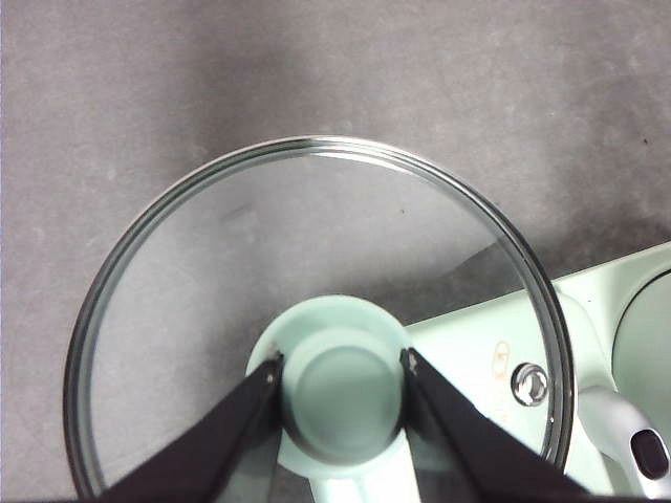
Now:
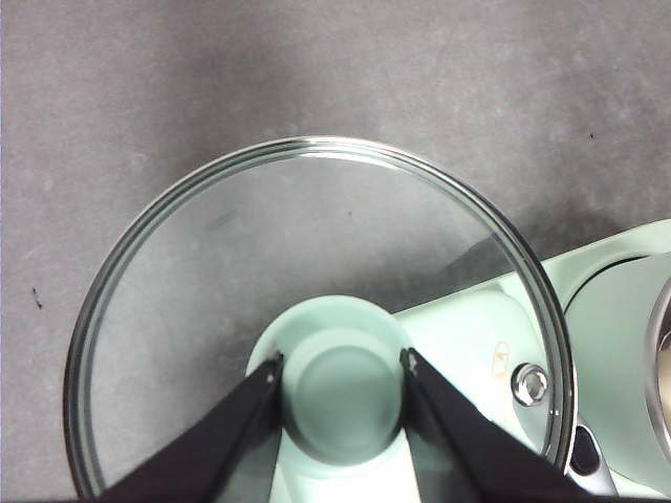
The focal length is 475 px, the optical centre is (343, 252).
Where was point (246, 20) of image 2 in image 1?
[305, 17]
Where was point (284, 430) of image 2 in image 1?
moved
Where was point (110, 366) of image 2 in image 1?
[168, 354]
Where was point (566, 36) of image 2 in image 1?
[621, 40]
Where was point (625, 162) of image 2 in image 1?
out of view
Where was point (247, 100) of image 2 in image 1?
[305, 96]
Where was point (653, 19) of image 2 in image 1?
out of view
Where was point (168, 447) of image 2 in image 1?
on the gripper
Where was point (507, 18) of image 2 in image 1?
[563, 21]
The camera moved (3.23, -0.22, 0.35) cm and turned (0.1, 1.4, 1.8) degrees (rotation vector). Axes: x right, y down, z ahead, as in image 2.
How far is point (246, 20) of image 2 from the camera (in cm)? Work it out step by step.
Match in image 1: (305, 17)
Lens distortion: small
With the camera's turn undone = (305, 17) rotated by (-0.1, -1.4, -1.8) degrees = (286, 19)
Disparity in x = 286 - 246 = 40 px
Pixels from centre = 286 - 343 = -57 px
Depth = (focal length × move right - pixels from centre × move ahead) / disparity = (475 × 3.23 - (-57) × 0.35) / 40 = (1534.25 - (-19.95)) / 40 = 1554.2 / 40 = 38.9 cm
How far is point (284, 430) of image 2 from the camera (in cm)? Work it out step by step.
Match in image 1: it moved, so can't triangulate
Depth ≈ 10.8 cm
